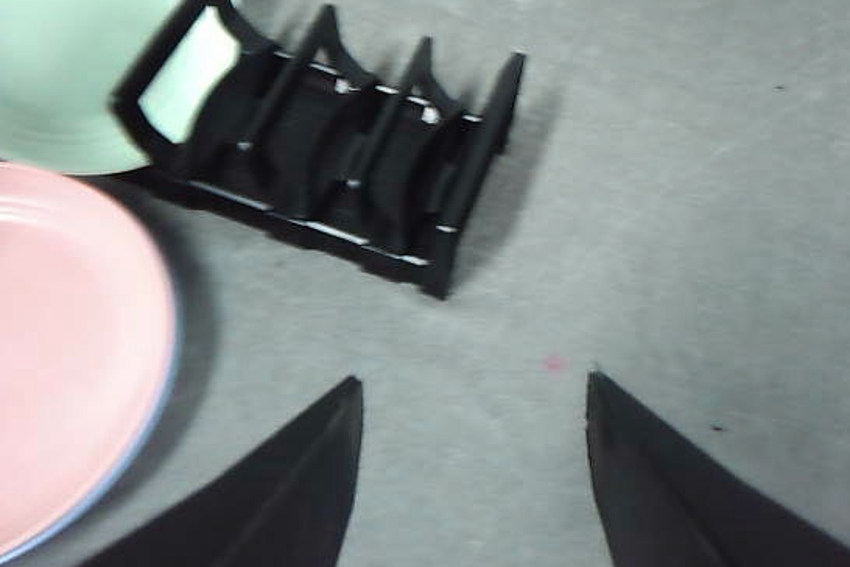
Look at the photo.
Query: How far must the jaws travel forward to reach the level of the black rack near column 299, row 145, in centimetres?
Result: 29.1 cm
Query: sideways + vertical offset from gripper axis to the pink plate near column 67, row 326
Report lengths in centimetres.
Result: 20.6 cm to the left / 10.3 cm down
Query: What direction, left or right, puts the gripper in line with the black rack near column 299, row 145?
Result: left
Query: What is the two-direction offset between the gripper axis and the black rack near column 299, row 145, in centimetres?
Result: 10.0 cm to the left / 2.9 cm down
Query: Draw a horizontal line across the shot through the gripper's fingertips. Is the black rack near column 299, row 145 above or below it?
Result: above
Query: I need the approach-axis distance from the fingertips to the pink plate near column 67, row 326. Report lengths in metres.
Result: 0.212 m
